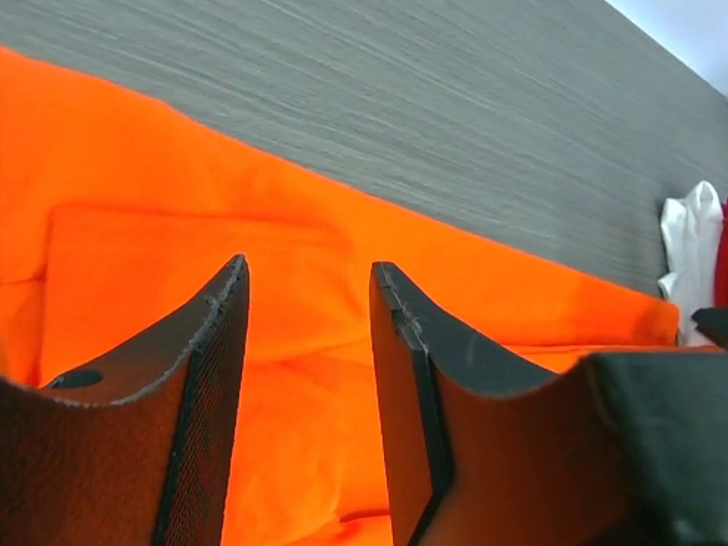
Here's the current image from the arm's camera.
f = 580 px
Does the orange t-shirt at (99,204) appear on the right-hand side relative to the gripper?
No
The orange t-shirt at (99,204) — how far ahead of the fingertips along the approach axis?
The orange t-shirt at (99,204): 75 mm.
